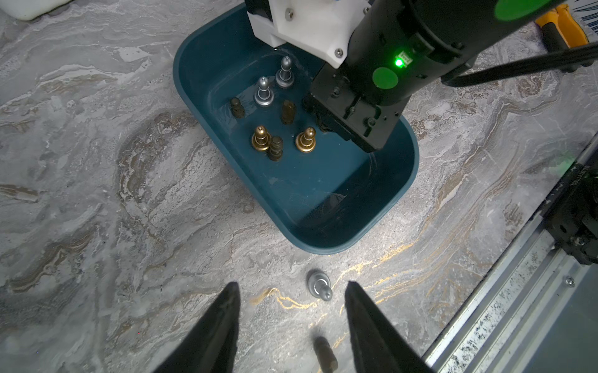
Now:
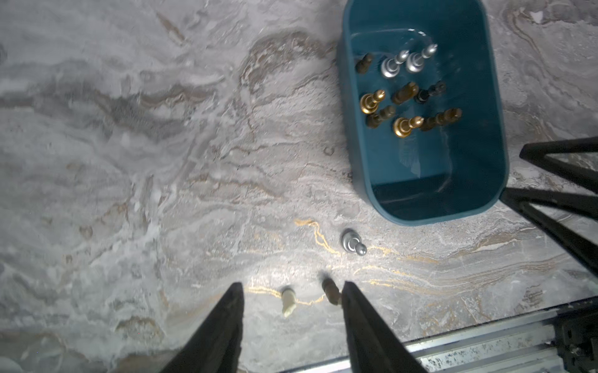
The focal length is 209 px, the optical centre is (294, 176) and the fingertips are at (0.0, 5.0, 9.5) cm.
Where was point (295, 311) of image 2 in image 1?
out of view
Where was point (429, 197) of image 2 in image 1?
[370, 187]
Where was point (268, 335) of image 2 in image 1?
out of view
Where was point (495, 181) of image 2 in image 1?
[407, 144]
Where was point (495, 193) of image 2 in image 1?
[413, 154]
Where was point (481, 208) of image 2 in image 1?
[412, 173]
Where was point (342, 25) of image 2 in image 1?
[180, 94]
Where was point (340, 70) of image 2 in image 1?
[207, 132]
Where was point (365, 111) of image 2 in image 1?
[262, 149]
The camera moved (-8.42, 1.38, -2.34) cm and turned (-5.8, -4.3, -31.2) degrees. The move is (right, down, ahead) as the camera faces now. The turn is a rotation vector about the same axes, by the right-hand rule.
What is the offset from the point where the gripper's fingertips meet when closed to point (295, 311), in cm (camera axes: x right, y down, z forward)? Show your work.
In image 1: out of view, so can't triangulate
Depth by eye ~ 26.1 cm
Right of the camera ~ 0.1 cm
Down from the camera ~ 15.9 cm
From the fingertips = (right, down, depth) - fingertips = (0.1, 15.9, 26.1) - (0.0, 5.0, 9.5) = (0.1, 10.9, 16.6) cm
Between the fingers? no
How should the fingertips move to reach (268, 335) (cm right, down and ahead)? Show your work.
In image 1: out of view, so can't triangulate
Depth by eye ~ 25.7 cm
Right of the camera ~ -3.2 cm
Down from the camera ~ 18.4 cm
From the fingertips = (right, down, depth) - fingertips = (-3.2, 18.4, 25.7) - (0.0, 5.0, 9.5) = (-3.2, 13.4, 16.2) cm
Between the fingers? no
